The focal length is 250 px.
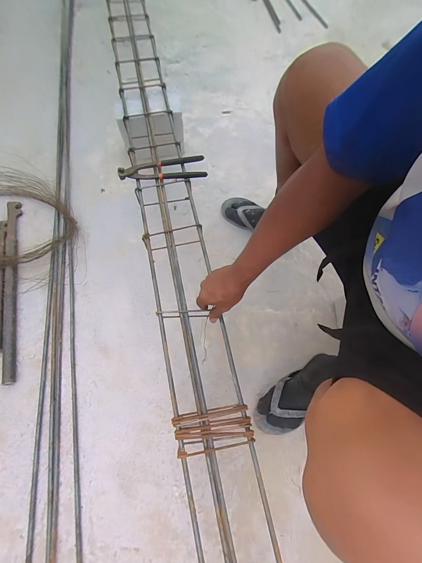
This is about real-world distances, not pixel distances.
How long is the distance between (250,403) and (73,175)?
936mm

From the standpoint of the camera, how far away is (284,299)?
29.56 inches

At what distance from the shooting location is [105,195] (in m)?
0.86

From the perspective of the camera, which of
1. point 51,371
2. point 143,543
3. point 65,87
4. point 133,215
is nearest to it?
point 143,543

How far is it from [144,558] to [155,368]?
1.231ft

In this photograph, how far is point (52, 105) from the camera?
3.345 feet

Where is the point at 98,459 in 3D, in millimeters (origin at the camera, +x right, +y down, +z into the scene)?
(-259, 409, 586)

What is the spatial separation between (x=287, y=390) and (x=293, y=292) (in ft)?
0.93

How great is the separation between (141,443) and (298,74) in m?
0.79

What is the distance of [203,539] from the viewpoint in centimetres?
54.9

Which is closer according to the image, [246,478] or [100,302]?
[246,478]

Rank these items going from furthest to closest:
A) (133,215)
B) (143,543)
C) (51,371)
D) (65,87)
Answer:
(65,87) > (133,215) > (51,371) > (143,543)

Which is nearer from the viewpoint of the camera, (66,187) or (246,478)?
(246,478)

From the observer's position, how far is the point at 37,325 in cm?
69.5

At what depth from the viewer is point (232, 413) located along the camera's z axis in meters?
0.49

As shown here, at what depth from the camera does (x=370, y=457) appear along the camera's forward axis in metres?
0.23

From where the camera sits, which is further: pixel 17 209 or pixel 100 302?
pixel 17 209

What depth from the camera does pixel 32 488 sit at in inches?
22.10

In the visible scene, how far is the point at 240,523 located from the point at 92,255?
30.44 inches

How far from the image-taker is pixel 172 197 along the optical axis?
707mm

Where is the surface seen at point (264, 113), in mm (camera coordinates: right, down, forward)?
(223, -701, 1062)

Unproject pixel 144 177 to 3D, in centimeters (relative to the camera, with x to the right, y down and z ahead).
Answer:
(-17.1, -26.8, 65.8)

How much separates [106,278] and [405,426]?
72.0 cm
